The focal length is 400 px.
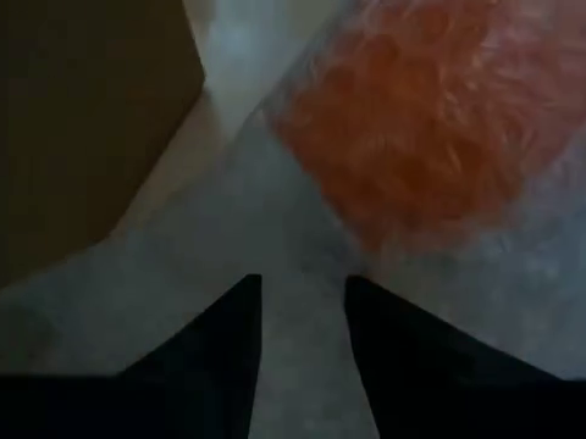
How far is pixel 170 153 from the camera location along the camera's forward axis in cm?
19.1

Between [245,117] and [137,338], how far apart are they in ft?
0.39

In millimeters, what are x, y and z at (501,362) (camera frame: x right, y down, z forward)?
(32, 22, 63)

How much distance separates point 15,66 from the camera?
105 mm

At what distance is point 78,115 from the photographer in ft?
0.43

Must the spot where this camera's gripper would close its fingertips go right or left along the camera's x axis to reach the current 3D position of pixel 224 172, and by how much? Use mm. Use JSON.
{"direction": "left", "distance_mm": 36}

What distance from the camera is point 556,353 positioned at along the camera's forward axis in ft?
0.45

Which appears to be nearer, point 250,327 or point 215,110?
point 250,327

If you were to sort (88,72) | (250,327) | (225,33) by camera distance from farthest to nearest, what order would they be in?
(225,33), (88,72), (250,327)

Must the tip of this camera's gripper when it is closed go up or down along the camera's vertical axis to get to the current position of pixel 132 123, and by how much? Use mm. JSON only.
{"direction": "up", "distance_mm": 60}

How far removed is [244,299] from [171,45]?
132mm

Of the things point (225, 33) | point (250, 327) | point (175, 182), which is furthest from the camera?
point (225, 33)

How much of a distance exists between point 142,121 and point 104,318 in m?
0.08

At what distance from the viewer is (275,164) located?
0.19 m

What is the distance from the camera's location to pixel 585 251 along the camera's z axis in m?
0.16

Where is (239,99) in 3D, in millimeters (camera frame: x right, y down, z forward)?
(-29, -65, 212)

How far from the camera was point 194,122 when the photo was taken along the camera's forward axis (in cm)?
20.2

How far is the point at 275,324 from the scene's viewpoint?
0.483ft

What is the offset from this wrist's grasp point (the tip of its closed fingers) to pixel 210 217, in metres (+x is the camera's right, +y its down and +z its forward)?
(-0.040, -0.021, 0.067)

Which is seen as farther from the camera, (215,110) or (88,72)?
(215,110)

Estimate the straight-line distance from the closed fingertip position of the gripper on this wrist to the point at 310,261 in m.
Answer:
0.05

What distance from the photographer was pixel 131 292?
0.16 meters

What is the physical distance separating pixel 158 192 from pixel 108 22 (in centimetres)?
7.5

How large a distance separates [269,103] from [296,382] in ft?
0.45

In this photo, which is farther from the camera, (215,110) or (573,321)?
(215,110)

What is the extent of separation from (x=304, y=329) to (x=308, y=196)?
0.06 m

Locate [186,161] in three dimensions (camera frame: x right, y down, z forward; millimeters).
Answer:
(-51, -28, 187)
